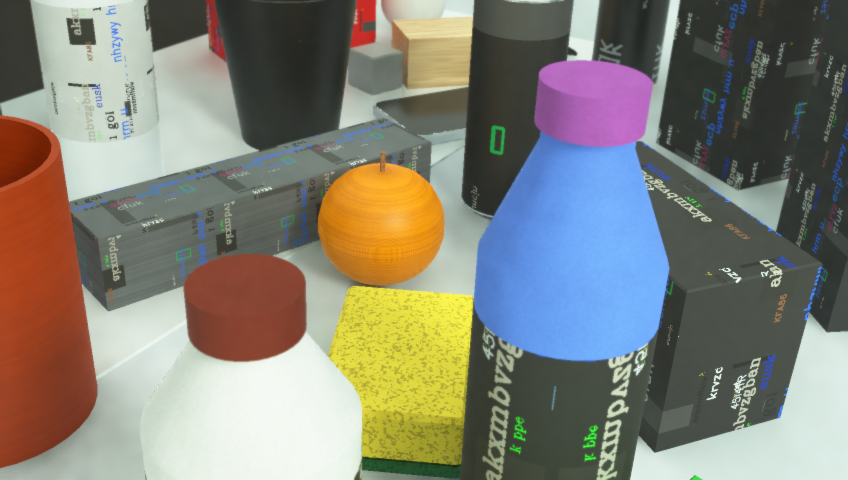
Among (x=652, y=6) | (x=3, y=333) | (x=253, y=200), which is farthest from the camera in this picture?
(x=652, y=6)

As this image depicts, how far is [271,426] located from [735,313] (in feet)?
0.678

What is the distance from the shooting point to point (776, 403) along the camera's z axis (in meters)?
0.413

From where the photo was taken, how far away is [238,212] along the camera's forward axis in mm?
492

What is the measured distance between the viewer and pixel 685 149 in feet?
2.131

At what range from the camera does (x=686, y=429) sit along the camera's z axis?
0.397m

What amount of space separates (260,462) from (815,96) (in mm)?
357

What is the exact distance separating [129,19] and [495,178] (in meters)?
0.215

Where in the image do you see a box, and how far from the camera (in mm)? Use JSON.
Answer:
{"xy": [223, 209], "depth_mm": 485}

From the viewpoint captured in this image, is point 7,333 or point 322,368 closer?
point 322,368

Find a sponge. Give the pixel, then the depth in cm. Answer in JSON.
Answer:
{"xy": [407, 376], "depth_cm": 38.7}

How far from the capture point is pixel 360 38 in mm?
802

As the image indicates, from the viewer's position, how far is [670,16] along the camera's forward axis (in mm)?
952

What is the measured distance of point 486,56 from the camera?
522mm

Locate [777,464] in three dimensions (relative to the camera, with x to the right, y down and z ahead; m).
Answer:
(0.142, 0.090, 0.394)

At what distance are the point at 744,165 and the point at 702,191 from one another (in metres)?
0.191

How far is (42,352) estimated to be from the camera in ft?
1.194

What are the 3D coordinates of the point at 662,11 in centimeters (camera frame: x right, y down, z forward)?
(17.9, -17.1, 73.3)

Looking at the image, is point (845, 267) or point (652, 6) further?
point (652, 6)
